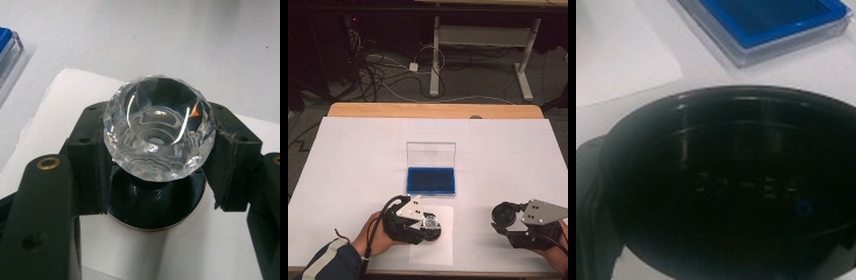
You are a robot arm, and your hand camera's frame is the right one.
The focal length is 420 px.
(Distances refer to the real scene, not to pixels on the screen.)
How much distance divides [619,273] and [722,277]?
0.311 feet

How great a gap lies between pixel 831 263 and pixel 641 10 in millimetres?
218

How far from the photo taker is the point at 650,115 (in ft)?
0.399

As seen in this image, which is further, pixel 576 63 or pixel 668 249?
pixel 576 63

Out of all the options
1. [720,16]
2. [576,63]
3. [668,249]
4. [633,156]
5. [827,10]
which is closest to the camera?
[668,249]

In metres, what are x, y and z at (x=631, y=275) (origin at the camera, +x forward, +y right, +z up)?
(0.161, -0.033, -0.053)

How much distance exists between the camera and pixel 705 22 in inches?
10.05

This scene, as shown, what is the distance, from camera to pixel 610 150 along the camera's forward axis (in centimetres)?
9.8

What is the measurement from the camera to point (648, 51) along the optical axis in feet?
0.789

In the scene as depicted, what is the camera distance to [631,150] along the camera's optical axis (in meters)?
0.113

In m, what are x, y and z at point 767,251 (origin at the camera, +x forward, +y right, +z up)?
(0.076, 0.009, -0.020)

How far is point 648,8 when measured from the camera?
26.4cm

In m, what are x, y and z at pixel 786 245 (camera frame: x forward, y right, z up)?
(0.076, 0.013, -0.019)

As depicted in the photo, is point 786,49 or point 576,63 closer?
point 576,63

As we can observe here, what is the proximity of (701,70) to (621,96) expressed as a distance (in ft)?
0.160

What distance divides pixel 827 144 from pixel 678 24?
0.163m

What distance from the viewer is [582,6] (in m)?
0.254

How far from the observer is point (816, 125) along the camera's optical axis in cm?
12.9

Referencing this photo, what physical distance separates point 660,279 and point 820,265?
96 millimetres

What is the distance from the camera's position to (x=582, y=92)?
0.213 m

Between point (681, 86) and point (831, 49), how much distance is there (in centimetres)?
10.6

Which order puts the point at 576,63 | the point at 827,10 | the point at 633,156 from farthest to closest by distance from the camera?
1. the point at 827,10
2. the point at 576,63
3. the point at 633,156

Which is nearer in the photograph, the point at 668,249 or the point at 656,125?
the point at 668,249
